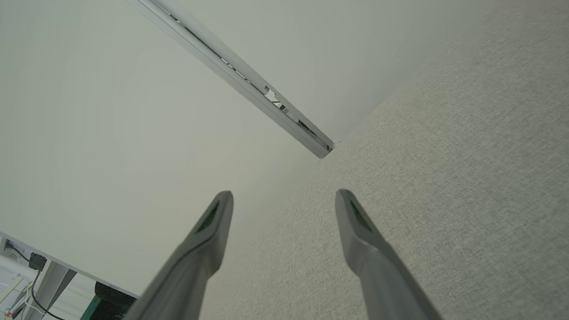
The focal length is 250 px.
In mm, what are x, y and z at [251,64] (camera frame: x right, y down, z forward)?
(-84, -245, 641)

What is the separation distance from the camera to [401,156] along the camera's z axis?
0.941 ft

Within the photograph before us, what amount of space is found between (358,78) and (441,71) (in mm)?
335

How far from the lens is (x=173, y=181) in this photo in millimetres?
772

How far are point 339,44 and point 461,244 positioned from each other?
56.1cm

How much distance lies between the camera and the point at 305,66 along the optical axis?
646mm

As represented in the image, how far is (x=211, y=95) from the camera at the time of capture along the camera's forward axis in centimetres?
66.5

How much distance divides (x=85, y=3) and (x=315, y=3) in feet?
1.739

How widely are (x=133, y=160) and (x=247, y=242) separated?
47.5 centimetres

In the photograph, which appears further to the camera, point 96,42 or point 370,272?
point 96,42

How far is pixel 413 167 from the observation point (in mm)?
260

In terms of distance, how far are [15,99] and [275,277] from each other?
830 millimetres

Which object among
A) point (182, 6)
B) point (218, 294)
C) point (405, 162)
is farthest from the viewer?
point (182, 6)

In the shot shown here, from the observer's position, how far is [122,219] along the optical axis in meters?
0.823

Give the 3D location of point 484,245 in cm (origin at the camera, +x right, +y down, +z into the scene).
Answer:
(13.1, 5.6, 16.6)

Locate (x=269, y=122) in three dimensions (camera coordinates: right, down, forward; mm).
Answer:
(-41, -105, 706)

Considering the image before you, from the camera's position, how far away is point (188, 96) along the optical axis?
663mm

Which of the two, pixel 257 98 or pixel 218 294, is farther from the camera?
pixel 257 98

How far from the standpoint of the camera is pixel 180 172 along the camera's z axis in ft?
2.491

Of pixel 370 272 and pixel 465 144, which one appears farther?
pixel 465 144

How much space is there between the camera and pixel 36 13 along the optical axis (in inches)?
21.40

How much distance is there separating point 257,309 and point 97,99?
0.659m

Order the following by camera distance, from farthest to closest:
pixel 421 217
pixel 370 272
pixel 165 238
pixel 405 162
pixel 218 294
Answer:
pixel 165 238 → pixel 218 294 → pixel 405 162 → pixel 421 217 → pixel 370 272
